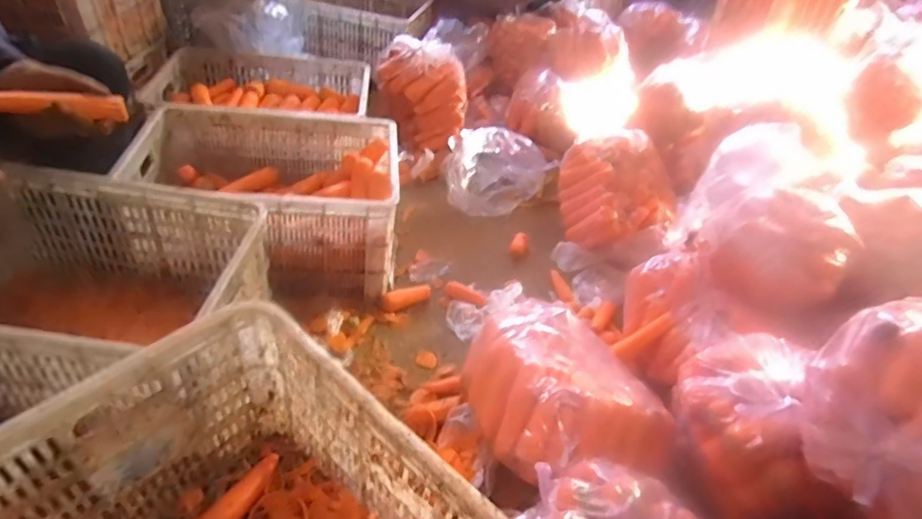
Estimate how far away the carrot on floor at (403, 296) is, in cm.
113.8
